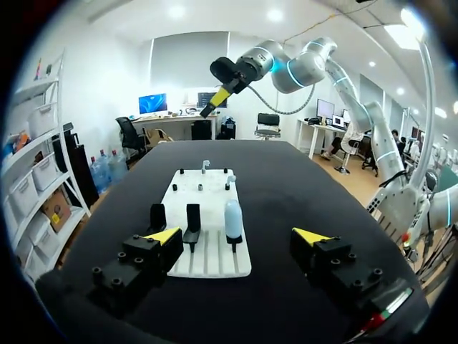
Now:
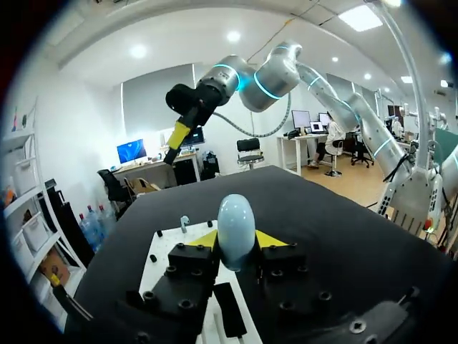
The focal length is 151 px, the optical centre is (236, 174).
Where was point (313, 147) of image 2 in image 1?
[329, 139]
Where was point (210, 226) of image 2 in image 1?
[225, 173]
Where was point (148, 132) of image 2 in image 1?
[172, 88]
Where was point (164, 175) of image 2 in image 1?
[180, 131]
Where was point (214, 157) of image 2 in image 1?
[233, 123]
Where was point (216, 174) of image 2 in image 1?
[232, 139]
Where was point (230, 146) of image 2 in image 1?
[250, 117]
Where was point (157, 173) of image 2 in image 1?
[174, 128]
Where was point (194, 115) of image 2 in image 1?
[234, 85]
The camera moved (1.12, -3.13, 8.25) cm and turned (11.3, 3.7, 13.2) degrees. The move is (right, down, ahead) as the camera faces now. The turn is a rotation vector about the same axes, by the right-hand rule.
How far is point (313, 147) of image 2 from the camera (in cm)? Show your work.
In image 1: (329, 139)
Lens distortion: too large to triangulate
Estimated depth ≈ 282.7 cm
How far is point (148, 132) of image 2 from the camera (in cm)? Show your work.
In image 1: (172, 88)
Lens distortion: too large to triangulate
Estimated depth ≈ 232.2 cm
